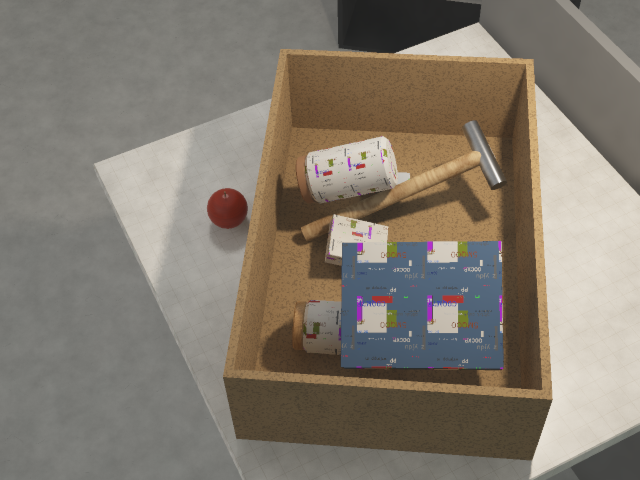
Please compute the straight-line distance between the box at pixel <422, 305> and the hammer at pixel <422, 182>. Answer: Around 0.27 meters
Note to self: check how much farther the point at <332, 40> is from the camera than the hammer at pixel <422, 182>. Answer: Around 1.69 meters
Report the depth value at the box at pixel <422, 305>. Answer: Around 1.29 meters
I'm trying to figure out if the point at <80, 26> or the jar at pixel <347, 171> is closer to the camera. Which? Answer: The jar at pixel <347, 171>
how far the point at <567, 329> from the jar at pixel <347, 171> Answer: Around 0.40 meters
